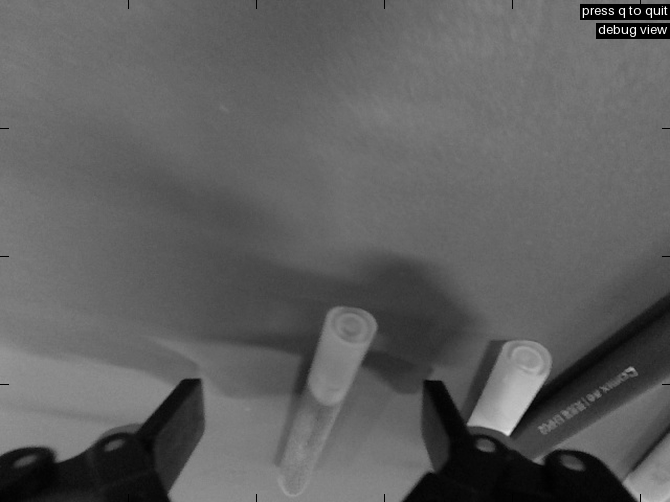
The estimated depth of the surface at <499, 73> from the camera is 0.07 m.
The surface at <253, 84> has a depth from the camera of 0.08 m.
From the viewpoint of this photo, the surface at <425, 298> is 0.11 m away.
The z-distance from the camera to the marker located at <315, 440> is 0.15 m.
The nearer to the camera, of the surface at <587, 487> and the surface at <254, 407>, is the surface at <587, 487>.
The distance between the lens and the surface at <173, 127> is 0.08 m.
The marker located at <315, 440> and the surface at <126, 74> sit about 0.13 m from each other.
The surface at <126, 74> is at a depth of 0.08 m.
